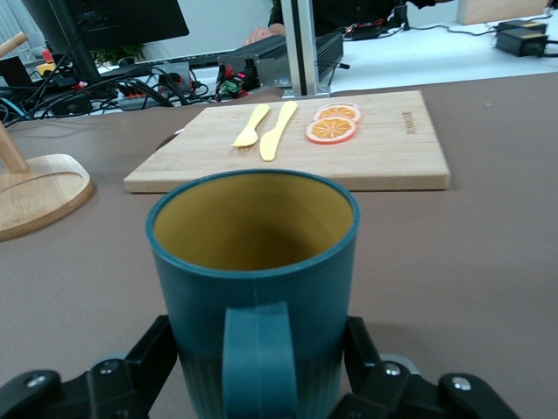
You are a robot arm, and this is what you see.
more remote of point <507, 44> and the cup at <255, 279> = point <507, 44>
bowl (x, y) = can't see any bowl
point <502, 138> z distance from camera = 35.5 centimeters
